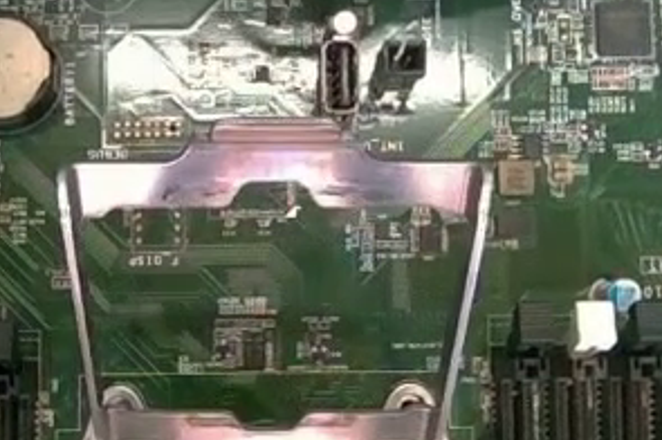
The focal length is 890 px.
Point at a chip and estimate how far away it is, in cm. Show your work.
Location: (620, 21)
Edges: (593, 29), (651, 29)
Apparent size = 651 − 593 = 58 px
Real size ≈ 1.2 cm
Distance from the camera = focal length × real size / apparent size = 890 × 1.2 / 58 = 18.4 cm
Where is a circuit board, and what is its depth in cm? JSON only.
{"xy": [645, 140], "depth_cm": 17.3}
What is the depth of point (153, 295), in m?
0.173
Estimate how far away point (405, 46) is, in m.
0.166
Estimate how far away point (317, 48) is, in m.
0.176
